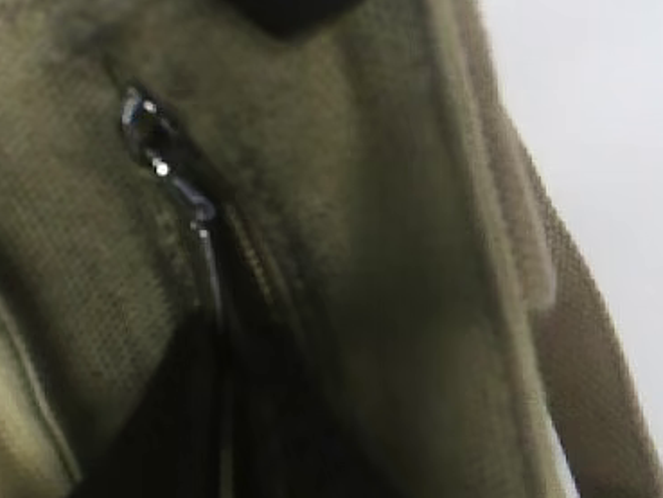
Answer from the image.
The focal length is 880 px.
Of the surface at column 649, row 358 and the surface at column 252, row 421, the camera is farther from the surface at column 649, row 358.
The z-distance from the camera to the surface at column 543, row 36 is 0.332 meters.
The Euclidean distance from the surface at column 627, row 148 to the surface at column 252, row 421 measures 0.280 meters.
